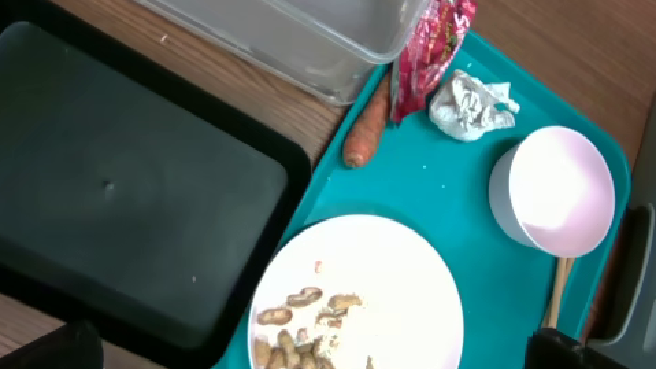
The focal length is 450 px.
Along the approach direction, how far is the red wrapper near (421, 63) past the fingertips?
about 34.1 cm
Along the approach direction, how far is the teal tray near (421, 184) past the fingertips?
about 30.3 cm
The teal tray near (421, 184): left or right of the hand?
right
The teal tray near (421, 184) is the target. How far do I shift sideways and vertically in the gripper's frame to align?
right: 9.9 cm; down: 10.8 cm
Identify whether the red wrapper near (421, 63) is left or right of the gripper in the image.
right
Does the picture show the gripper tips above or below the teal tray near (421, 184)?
below
